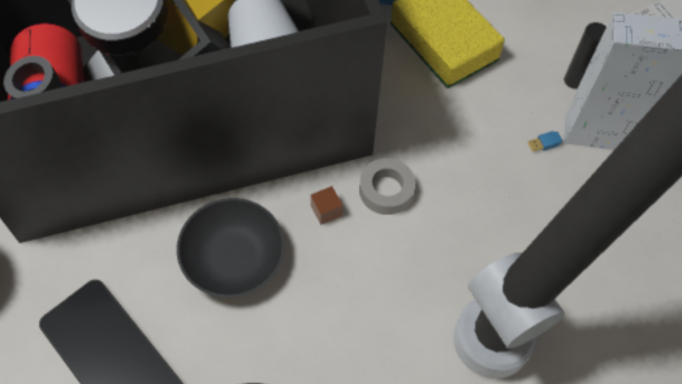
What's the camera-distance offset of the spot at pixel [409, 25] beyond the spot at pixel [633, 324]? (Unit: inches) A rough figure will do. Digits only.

5

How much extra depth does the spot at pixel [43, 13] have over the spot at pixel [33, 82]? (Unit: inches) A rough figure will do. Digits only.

5

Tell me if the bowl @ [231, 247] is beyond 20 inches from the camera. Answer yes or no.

Yes.

